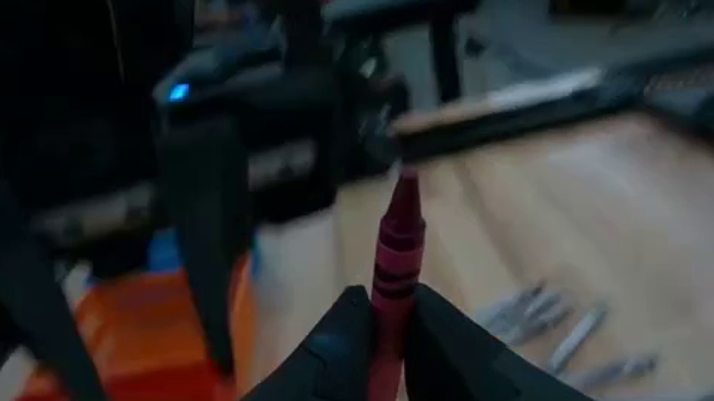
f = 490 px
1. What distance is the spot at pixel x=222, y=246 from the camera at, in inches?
Roughly 5.4 inches
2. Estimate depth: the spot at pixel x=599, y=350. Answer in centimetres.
Roughly 32.1 centimetres
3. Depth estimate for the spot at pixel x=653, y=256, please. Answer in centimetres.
Roughly 39.1 centimetres
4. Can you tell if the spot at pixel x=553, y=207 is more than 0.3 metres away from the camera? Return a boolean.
True
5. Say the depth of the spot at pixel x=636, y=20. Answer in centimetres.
Roughly 386.0 centimetres
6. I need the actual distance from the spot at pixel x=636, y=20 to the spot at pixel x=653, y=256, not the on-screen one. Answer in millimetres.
Roughly 4200 millimetres
